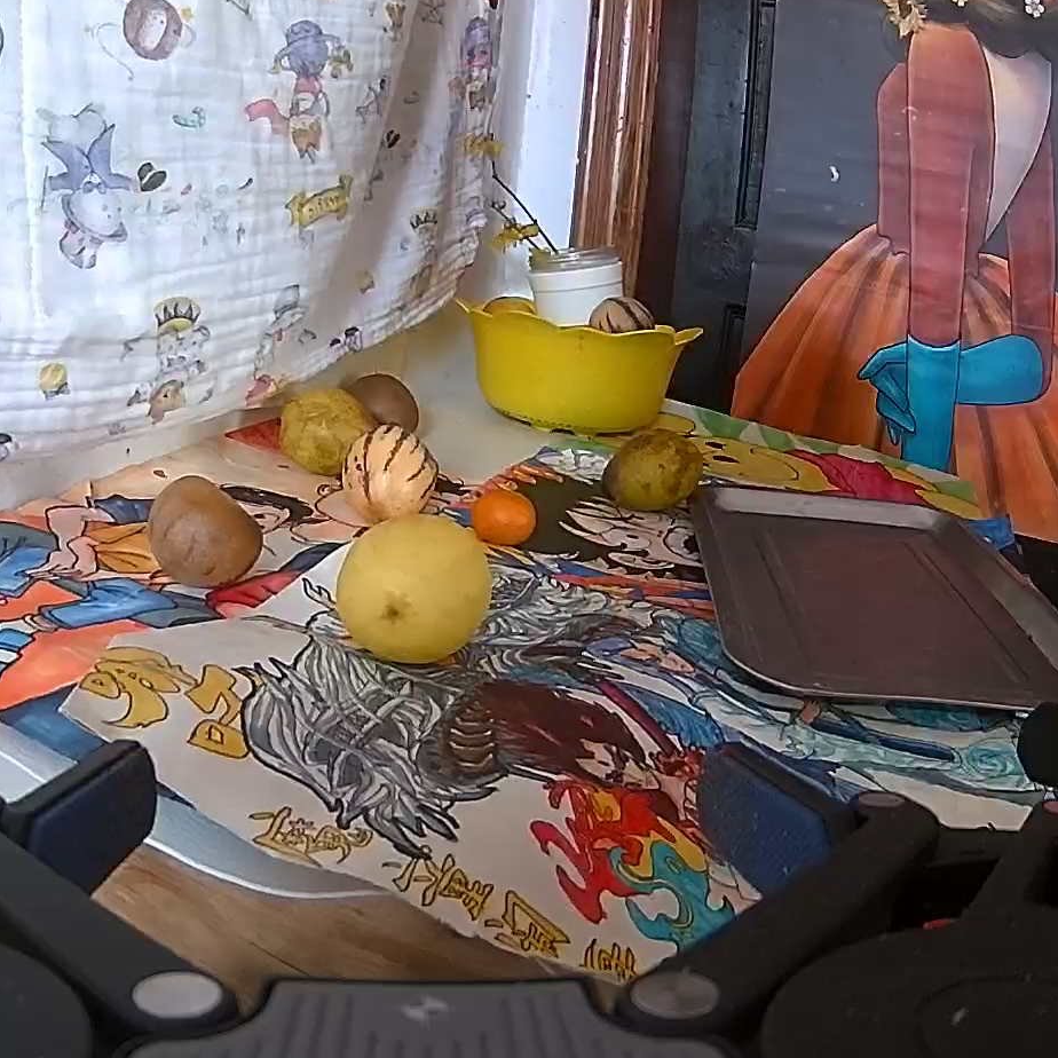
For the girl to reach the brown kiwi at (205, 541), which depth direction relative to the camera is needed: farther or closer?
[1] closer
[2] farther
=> [1] closer
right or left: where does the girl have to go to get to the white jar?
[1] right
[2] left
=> [2] left
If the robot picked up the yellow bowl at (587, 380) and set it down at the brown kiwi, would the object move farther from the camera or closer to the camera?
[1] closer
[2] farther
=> [1] closer
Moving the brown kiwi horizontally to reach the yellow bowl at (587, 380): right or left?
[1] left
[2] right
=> [2] right
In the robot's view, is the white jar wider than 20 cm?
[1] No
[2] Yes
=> [1] No
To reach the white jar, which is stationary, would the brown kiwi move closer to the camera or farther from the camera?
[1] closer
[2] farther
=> [2] farther
